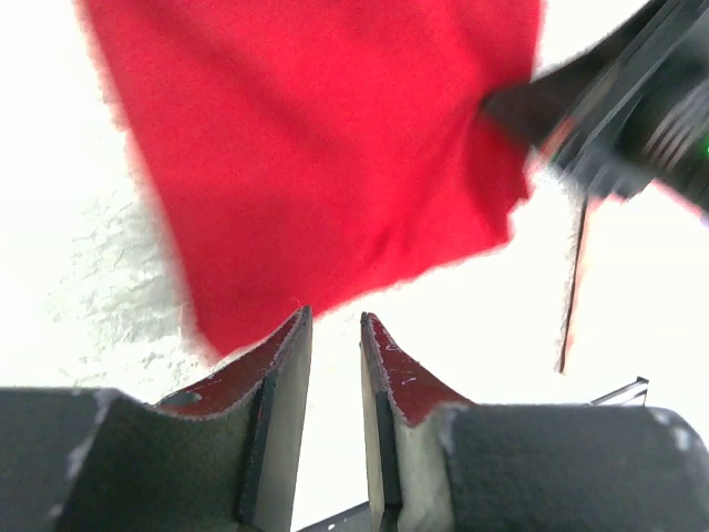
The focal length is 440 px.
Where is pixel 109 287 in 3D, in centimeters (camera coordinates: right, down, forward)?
(-12.8, 1.0, 22.7)

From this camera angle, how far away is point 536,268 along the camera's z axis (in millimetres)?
447

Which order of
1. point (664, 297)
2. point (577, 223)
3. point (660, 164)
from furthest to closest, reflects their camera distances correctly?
point (664, 297) > point (577, 223) > point (660, 164)

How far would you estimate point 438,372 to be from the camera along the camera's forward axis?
390 millimetres

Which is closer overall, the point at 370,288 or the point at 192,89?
the point at 192,89

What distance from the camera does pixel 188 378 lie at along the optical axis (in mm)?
261

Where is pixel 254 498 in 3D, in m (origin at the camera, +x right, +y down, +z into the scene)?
(-0.018, 0.041, 0.076)

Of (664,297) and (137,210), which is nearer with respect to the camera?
(137,210)

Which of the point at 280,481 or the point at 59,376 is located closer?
the point at 280,481

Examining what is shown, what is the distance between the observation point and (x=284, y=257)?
26.0 centimetres

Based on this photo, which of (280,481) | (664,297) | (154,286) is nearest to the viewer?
(280,481)

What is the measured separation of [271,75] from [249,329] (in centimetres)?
14.6

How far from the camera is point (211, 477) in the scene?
0.057 metres

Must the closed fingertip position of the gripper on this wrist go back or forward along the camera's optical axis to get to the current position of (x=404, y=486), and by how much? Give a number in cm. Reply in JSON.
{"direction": "back", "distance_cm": 9.2}

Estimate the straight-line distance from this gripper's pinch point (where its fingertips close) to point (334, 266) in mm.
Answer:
130

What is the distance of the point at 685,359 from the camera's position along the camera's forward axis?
63.8 cm

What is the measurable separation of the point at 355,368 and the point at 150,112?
0.220m

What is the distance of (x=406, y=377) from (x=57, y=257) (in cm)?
20.1

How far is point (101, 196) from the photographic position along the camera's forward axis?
8.55 inches

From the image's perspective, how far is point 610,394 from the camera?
2.032ft

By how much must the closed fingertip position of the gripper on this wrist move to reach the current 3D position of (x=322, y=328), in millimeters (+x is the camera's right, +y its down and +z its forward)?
(-15, 25, 160)

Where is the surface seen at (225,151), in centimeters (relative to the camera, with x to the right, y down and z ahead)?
(-6.9, -6.3, 23.3)

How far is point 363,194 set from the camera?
0.273m

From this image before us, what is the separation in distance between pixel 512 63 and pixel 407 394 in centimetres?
27.8

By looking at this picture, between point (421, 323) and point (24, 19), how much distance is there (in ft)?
1.015

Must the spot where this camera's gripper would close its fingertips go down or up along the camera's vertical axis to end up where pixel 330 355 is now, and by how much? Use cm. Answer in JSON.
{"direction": "down", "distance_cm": 4.5}

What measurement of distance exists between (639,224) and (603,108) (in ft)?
1.227
